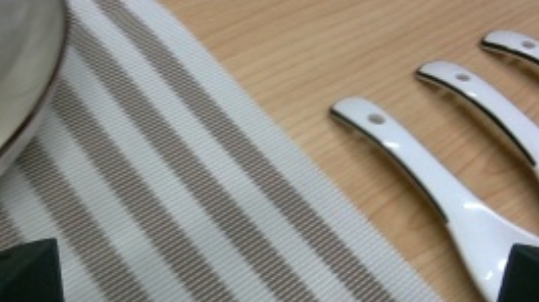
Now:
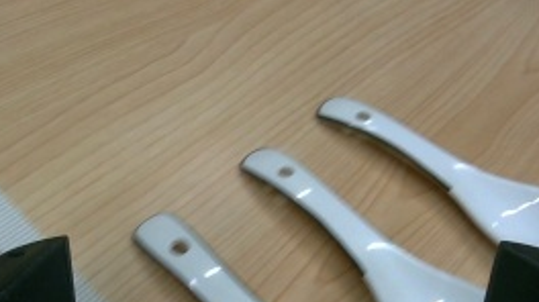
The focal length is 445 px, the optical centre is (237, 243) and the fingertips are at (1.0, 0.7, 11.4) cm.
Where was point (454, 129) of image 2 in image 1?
out of view
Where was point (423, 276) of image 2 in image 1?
out of view
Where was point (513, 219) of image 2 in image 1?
out of view
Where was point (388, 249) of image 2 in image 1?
out of view
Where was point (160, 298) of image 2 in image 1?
[352, 162]
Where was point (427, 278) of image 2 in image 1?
out of view
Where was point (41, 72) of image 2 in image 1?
out of view
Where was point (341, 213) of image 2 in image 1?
[515, 115]
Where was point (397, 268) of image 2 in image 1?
out of view
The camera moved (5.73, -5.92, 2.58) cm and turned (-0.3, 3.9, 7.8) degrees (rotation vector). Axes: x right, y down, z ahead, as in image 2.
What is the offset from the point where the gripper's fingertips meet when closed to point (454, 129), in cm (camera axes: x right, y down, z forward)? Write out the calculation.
Match in image 1: out of view, so can't triangulate
Depth by eye: about 21.6 cm
Right of the camera = (x - centre x) * depth / focal length = (454 - 237) * 21.6 / 445 = 10.5 cm
Down from the camera = (y - centre y) * depth / focal length = (129 - 243) * 21.6 / 445 = -5.5 cm
From the fingertips = (right, down, depth) - fingertips = (10.5, -5.5, 21.6) - (1.0, 0.7, 11.4) = (9.5, -6.2, 10.2) cm
Would closing now pinch that exact spot? no
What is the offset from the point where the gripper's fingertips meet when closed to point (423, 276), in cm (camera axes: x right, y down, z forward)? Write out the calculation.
Match in image 1: out of view, so can't triangulate
Depth by eye: about 16.3 cm
Right of the camera = (x - centre x) * depth / focal length = (423 - 237) * 16.3 / 445 = 6.8 cm
Down from the camera = (y - centre y) * depth / focal length = (276 - 243) * 16.3 / 445 = 1.2 cm
From the fingertips = (right, down, depth) - fingertips = (6.8, 1.2, 16.3) - (1.0, 0.7, 11.4) = (5.8, 0.5, 4.9) cm
Would closing now pinch that exact spot? no
